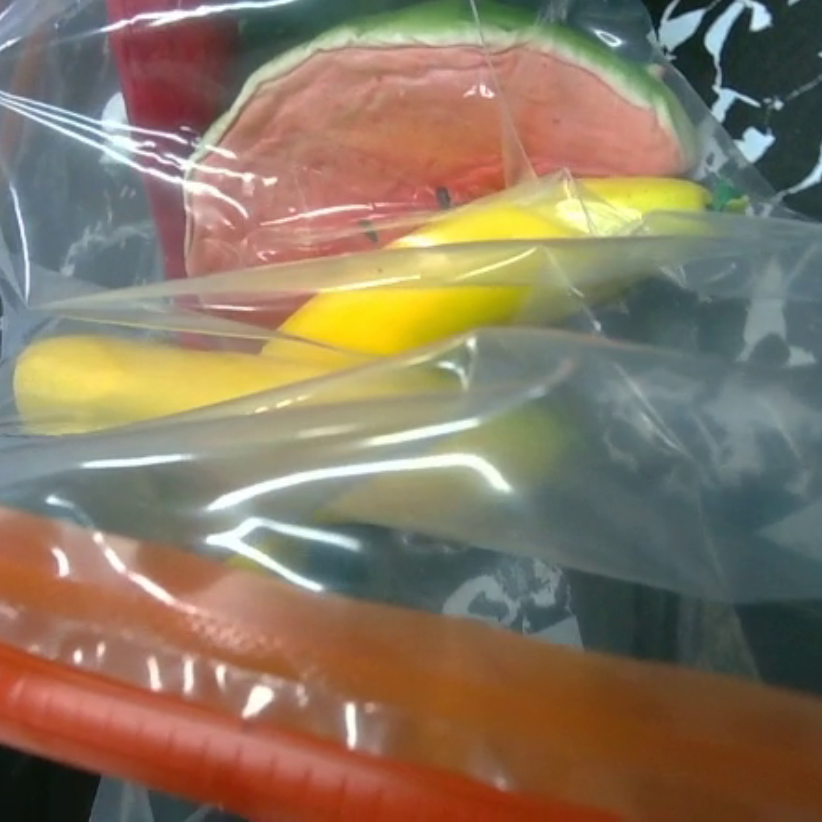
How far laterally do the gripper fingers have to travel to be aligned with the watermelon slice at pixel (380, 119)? right by 0.4cm
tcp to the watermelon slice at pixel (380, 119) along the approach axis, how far 5.9cm
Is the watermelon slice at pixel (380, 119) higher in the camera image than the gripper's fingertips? yes
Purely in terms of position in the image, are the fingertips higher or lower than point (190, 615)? higher
